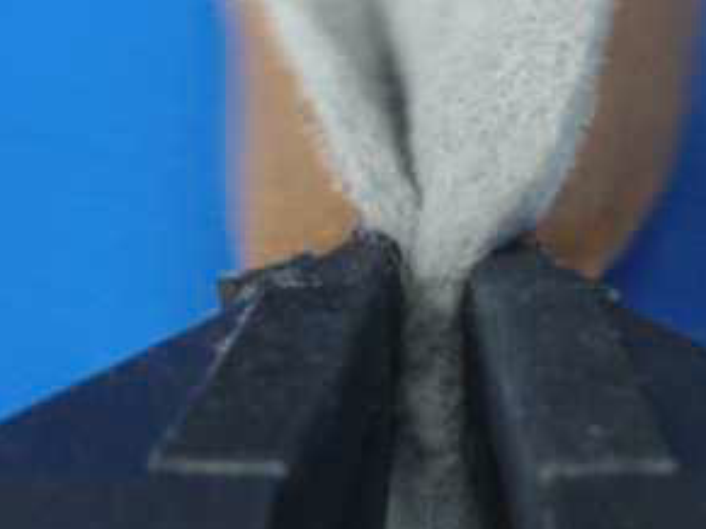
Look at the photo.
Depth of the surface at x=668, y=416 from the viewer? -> Around 92 millimetres.
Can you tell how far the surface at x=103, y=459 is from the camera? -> Roughly 87 millimetres from the viewpoint.
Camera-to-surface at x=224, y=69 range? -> The surface at x=224, y=69 sits about 180 millimetres away.
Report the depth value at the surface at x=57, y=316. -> I'd estimate 181 millimetres.
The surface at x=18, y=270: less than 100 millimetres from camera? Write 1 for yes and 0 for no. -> 0
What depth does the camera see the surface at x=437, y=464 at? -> Around 150 millimetres.
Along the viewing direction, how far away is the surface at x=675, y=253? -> Estimated at 178 millimetres.
